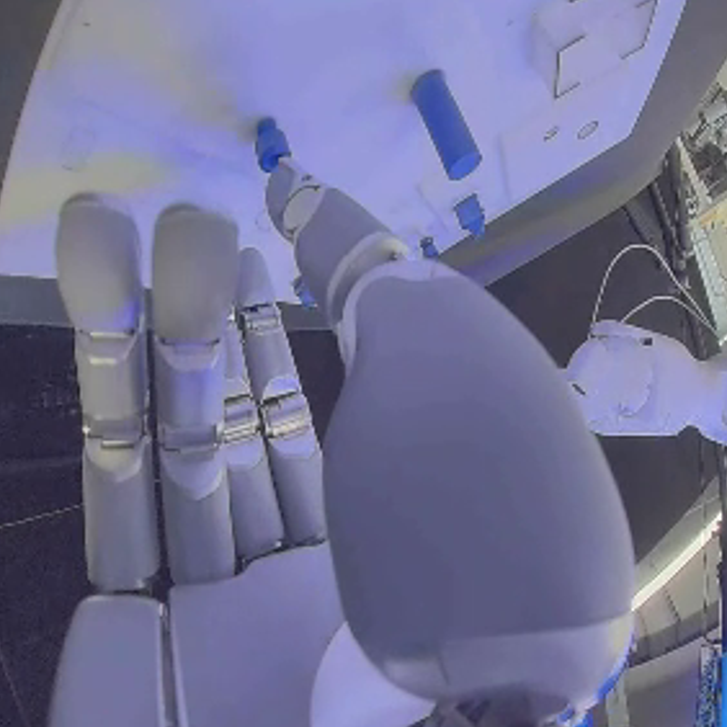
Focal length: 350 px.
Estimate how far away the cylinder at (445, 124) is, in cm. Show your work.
Physical size ≈ 4.3 cm
Opposite edges: (421, 74), (468, 172)
Size in the image = √((468 − 421)² + (172 − 74)²) = 109 px
Depth = focal length × physical size ÷ size in the image = 350 × 4.3 ÷ 109 = 13.8 cm
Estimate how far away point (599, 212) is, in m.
0.581
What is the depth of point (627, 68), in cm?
17.6
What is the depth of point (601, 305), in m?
0.667
